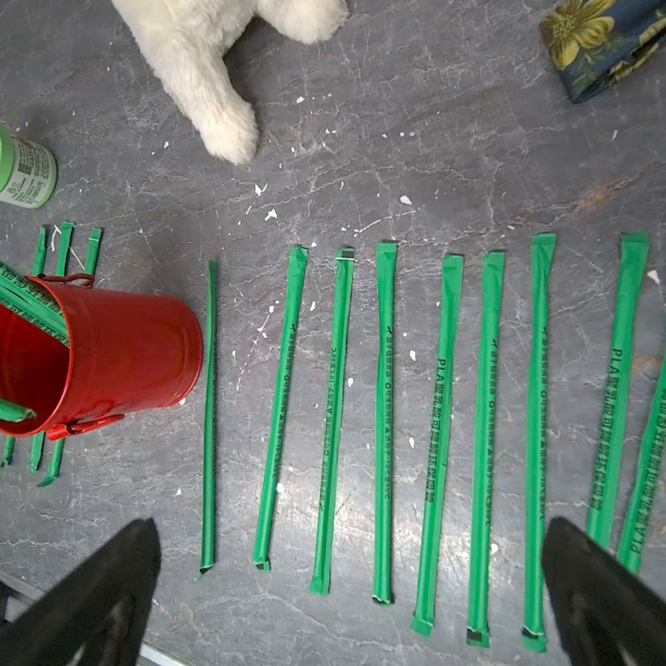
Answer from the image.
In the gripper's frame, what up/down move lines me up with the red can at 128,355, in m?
down by 0.058 m
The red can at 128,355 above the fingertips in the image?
yes
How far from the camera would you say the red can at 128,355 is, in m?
0.272 m
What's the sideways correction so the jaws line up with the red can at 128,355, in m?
left by 0.157 m
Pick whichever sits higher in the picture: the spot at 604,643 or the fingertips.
the fingertips
